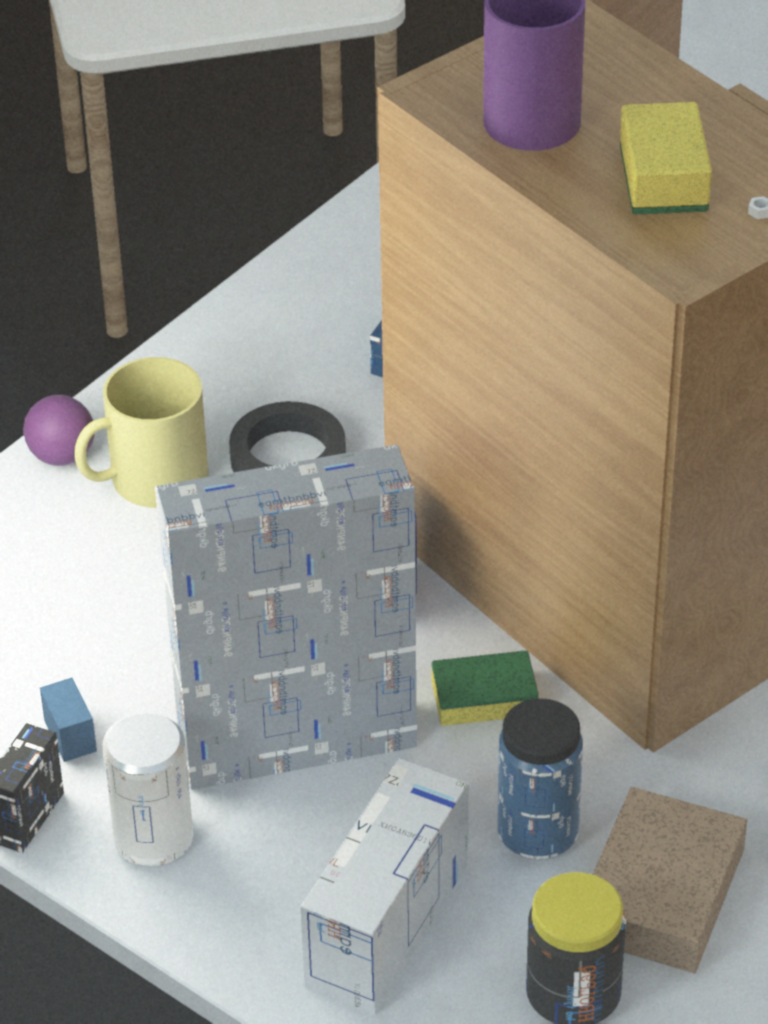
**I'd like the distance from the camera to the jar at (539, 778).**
2.35 m

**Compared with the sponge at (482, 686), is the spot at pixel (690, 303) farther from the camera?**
no

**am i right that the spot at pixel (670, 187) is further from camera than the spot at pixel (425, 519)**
no

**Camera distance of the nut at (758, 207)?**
2.26 m

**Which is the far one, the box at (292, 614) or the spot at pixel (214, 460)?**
the spot at pixel (214, 460)

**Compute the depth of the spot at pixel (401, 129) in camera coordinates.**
2.37 m

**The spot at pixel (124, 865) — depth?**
2.43 m

